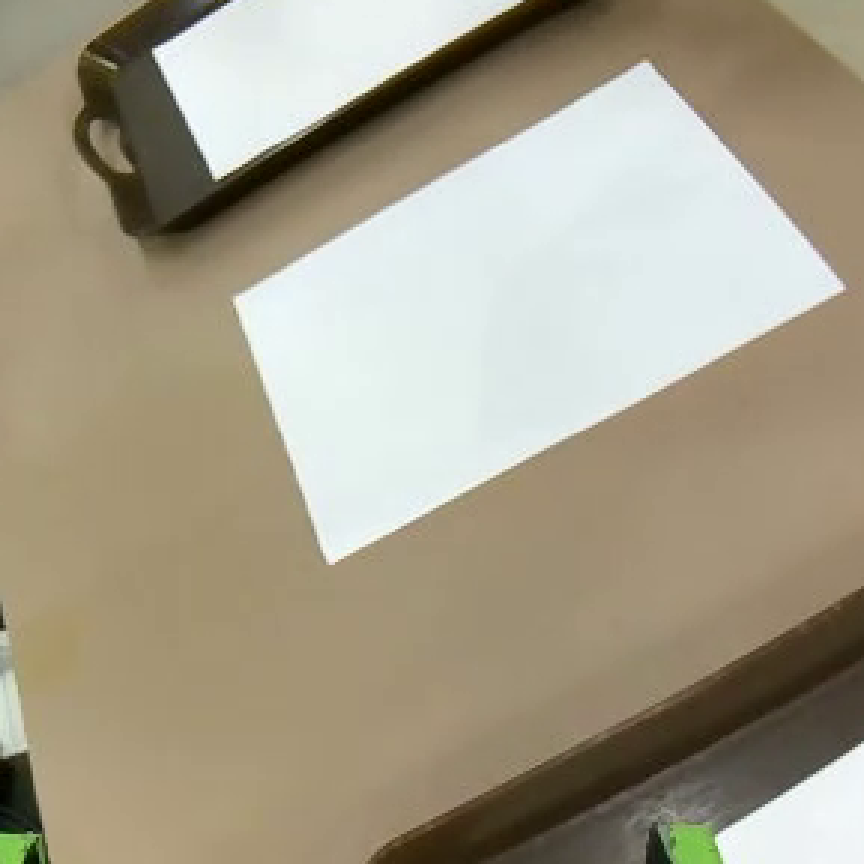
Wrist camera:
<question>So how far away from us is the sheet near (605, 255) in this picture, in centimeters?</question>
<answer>Its depth is about 55.7 cm.</answer>
